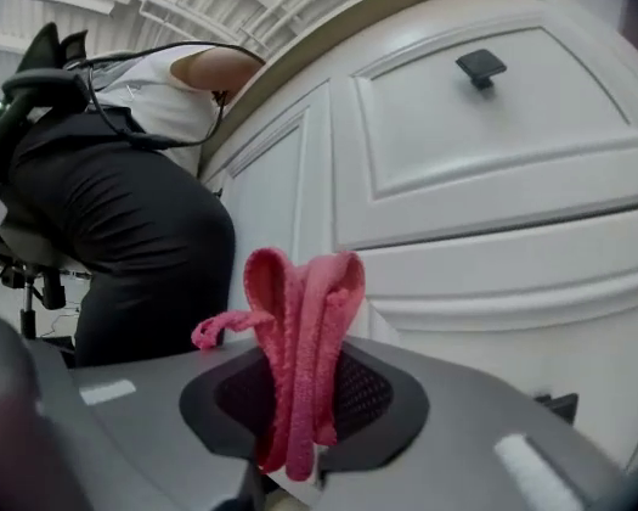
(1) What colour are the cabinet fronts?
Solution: White
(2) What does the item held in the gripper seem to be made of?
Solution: Soft fabric
(3) Depth to point [457, 248], please. In m, please.
Solution: 0.090 m.
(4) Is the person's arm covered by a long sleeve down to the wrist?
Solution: No
(5) Check if the cloth @ [298, 344] is closer to camera than point [168, 267]. Answer yes or no.
Solution: Yes.
